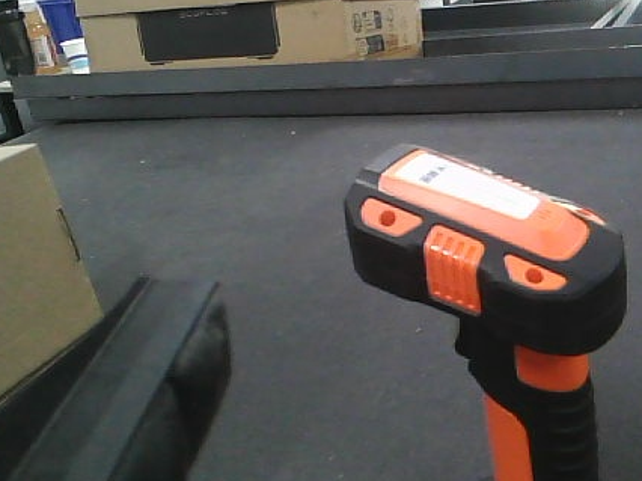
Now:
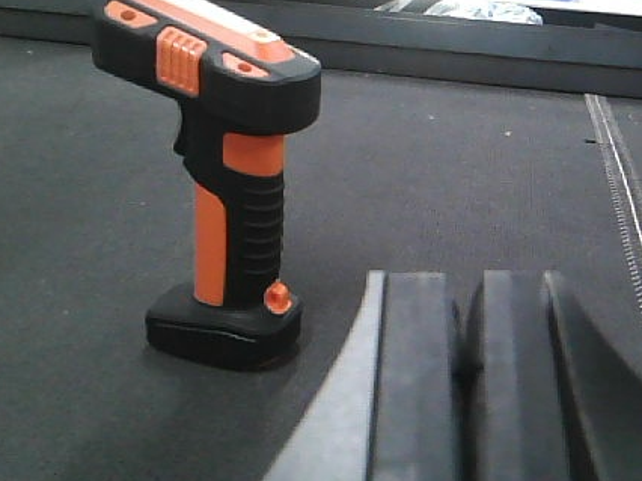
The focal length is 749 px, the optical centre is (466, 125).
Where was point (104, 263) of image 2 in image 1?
[390, 425]
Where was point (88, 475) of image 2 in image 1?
out of view
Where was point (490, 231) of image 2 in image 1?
out of view
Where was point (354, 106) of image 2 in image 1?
[617, 160]
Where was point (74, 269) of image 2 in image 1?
[361, 436]
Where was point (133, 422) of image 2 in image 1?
out of view
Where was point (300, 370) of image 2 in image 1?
out of view
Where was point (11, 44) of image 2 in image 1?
[276, 125]
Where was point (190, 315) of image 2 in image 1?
out of view
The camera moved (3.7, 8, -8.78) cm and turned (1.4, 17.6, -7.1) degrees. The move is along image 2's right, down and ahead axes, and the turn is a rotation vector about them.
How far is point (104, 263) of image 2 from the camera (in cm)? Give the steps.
Match in image 1: (390, 425)
Lens distortion: small
Without the rotation = (390, 425) rotated by (-1.4, -17.6, 7.1) degrees = (97, 447)
Parallax in y = 447 − 263 = 184 px
Pixels from centre = 447 − 125 = 322 px
Depth = (focal length × move down − pixels from centre × move ahead) / parallax = (749 × 8 − 322 × (-8.78)) / 184 = (5992 − (-2827.16)) / 184 = 8819.16 / 184 = 47.9 cm
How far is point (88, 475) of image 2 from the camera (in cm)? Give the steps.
Match in image 1: out of view, so can't triangulate
Depth ≈ 31.3 cm
